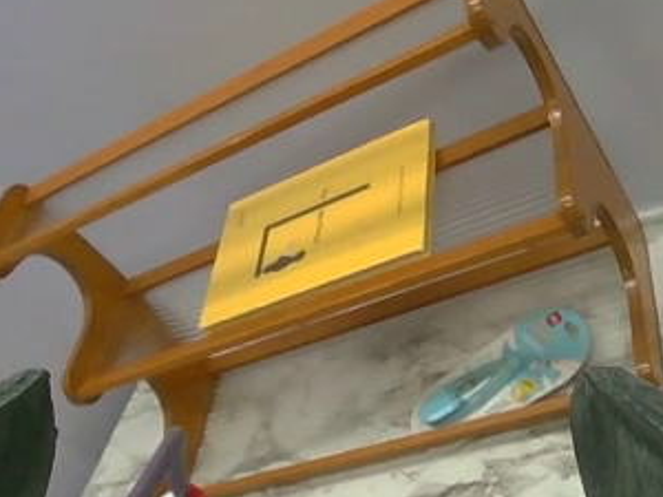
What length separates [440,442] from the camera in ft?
2.269

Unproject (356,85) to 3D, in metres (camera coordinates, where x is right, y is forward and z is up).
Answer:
(0.017, 0.562, 0.105)

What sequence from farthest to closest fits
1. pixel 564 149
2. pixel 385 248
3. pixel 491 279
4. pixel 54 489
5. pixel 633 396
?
pixel 54 489 > pixel 491 279 > pixel 385 248 > pixel 564 149 > pixel 633 396

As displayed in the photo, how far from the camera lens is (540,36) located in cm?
61.8

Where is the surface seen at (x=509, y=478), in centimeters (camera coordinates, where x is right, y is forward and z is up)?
(13.5, 64.8, -17.3)

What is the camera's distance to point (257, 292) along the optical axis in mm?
706

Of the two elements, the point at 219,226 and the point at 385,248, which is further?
the point at 219,226

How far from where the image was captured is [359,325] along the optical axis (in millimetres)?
873

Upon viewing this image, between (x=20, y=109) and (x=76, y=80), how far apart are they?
9.1 centimetres

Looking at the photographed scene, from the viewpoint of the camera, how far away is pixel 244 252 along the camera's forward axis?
29.68 inches

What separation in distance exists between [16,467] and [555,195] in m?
0.519

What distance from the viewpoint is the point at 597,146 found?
2.185 feet

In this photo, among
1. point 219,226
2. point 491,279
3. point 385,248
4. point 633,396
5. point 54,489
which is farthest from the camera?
point 54,489

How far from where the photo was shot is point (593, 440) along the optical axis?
0.443ft

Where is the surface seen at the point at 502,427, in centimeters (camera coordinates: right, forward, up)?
(13.2, 66.4, -13.8)

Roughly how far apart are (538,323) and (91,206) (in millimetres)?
374

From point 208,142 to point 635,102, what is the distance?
34.0cm

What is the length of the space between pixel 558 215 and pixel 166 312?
394mm

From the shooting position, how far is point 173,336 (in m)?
0.768

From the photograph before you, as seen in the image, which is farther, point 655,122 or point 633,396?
point 655,122

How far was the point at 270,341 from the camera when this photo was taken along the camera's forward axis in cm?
92.3

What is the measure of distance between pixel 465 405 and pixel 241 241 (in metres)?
0.240

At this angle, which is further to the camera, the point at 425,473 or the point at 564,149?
the point at 425,473
